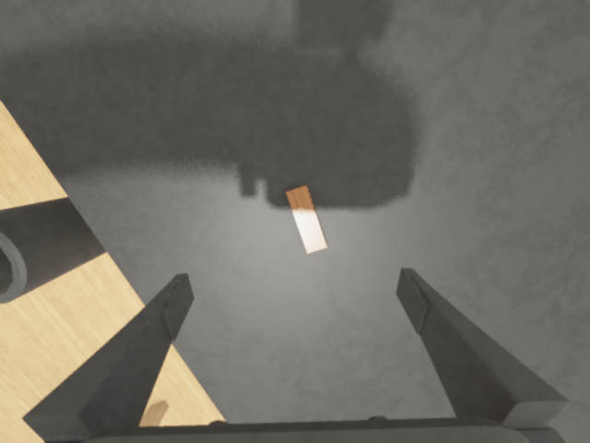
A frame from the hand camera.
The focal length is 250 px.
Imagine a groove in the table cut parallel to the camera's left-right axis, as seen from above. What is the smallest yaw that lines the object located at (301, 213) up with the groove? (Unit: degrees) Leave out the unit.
71
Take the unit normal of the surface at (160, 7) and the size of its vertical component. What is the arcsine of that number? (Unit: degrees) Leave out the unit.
90
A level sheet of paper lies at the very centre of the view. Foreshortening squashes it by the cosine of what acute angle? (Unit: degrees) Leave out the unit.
16
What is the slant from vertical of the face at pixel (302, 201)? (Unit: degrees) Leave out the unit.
90
